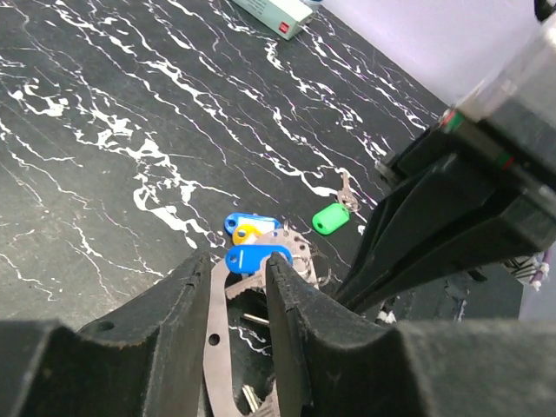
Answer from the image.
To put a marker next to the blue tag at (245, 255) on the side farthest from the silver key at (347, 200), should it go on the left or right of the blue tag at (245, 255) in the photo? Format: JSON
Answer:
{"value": "left"}
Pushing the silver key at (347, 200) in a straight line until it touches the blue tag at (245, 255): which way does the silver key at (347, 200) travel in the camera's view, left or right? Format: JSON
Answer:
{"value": "left"}
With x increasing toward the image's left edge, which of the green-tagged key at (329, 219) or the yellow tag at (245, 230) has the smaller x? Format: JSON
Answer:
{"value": "the green-tagged key"}
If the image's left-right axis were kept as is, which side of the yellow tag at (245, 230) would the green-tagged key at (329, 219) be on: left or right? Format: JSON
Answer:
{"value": "right"}
